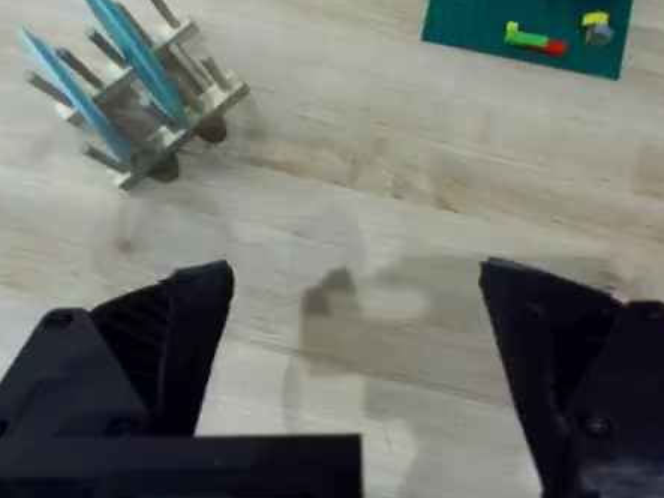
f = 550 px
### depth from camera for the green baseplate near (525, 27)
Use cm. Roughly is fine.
The green baseplate near (525, 27) has a depth from the camera of 43 cm.

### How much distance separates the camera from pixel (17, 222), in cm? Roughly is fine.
The distance between the lens and pixel (17, 222) is 44 cm.

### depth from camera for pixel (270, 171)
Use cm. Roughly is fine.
The distance between the lens and pixel (270, 171) is 44 cm.

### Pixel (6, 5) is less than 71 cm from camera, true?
yes

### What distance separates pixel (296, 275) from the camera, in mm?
Pixel (296, 275) is at a depth of 429 mm.

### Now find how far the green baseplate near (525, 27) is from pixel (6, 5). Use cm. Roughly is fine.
The distance of pixel (6, 5) from the green baseplate near (525, 27) is about 43 cm.

